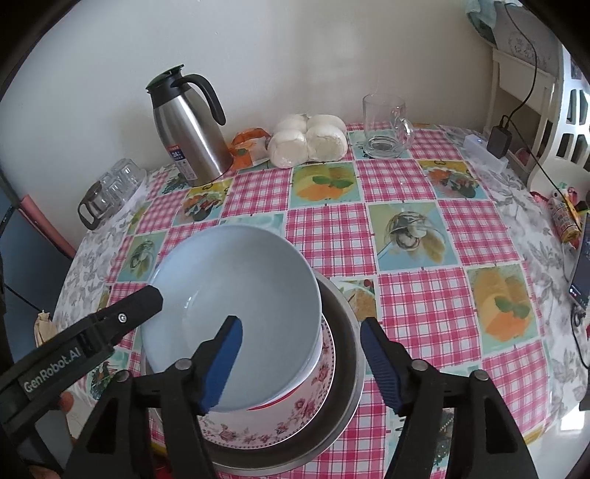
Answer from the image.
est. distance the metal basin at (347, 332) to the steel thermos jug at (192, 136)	0.44 m
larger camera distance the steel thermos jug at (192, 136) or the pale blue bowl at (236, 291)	the steel thermos jug
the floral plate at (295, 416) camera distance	0.16 m
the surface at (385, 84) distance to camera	0.41 m
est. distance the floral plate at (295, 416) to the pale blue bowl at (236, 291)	0.12 m
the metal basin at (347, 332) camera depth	0.19 m
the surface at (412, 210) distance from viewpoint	0.31 m
